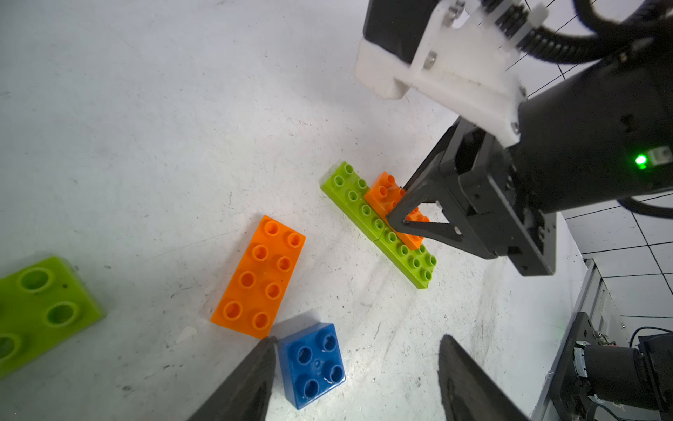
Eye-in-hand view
What translation of the gripper, in its own frame, lands the fingertips on the blue square brick at pixel column 309, row 354 (centimetres)?
Left 1.9 cm / down 3.7 cm / forward 2.1 cm.
Along the viewing direction, how far away is the orange brick at pixel column 246, row 312 (centimetres)?
~13.0 cm.
Is the tool tip left of the orange brick at pixel column 246, row 312?
No.
Quick one: fingertip distance to the lime-green brick at pixel column 344, row 186 (centimetres)?
~12.0 cm.
